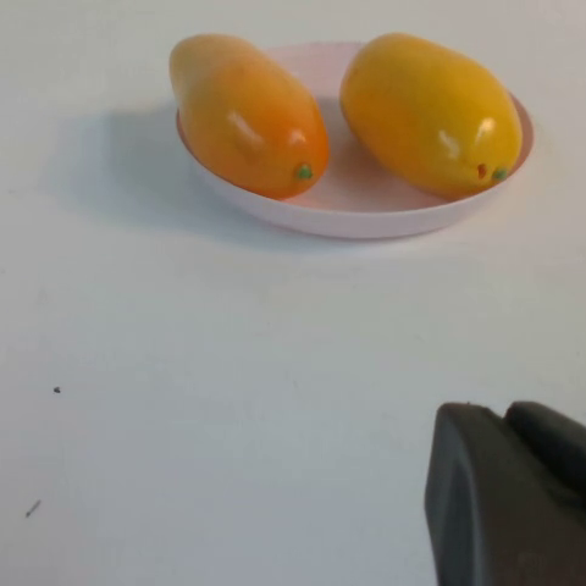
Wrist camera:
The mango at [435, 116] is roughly 6.4 cm across.
